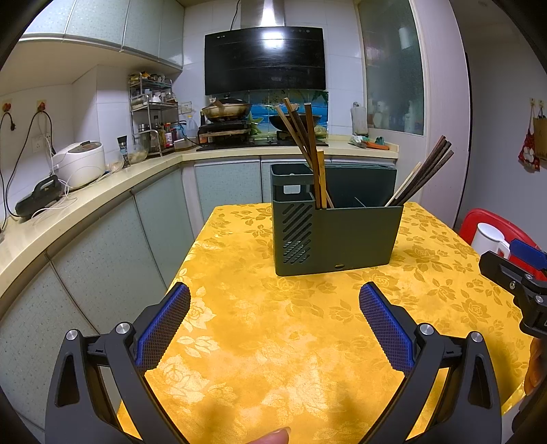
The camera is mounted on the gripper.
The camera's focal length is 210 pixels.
Relative to the camera, pixel x=375, y=325 sits at a depth of 3 inches.
From the viewpoint of this photo, pixel x=185, y=269 is 14 inches away.
The camera is separated from pixel x=294, y=57 by 43 inches.
Seen from the camera, pixel x=291, y=204 lies at a depth of 11 inches.
Depth-wise, of pixel x=289, y=145 and pixel x=183, y=116, the nearer is pixel x=289, y=145.
The depth at pixel x=251, y=370 is 7 inches.
